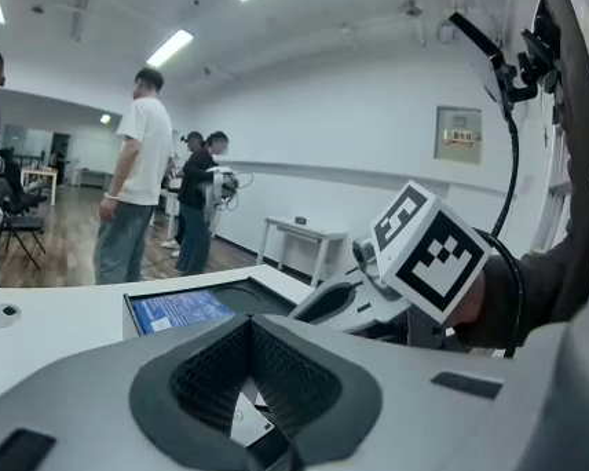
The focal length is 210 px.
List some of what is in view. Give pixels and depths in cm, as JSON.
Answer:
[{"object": "walls", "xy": [355, 154], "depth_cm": 224.7}]

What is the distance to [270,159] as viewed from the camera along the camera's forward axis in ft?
9.25

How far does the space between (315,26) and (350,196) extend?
7.035 feet

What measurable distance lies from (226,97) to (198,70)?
0.74m

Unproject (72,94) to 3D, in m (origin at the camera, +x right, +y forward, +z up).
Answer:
(-3.606, 1.731, 2.356)

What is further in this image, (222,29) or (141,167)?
(222,29)

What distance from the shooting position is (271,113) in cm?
272.2

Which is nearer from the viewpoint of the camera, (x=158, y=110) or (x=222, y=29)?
(x=158, y=110)

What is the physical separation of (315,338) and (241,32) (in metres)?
3.47

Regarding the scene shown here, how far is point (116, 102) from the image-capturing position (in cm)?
243.6

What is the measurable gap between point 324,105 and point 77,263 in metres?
3.30

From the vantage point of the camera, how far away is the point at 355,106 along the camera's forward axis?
2167 mm

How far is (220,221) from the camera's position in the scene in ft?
11.45

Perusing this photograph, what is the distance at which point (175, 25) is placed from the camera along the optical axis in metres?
1.77

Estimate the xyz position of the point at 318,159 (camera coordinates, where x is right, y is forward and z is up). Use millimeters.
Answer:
(316, 2473, 925)

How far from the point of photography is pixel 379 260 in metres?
0.15

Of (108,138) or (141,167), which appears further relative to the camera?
(108,138)

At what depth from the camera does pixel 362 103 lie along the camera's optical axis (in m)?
2.12
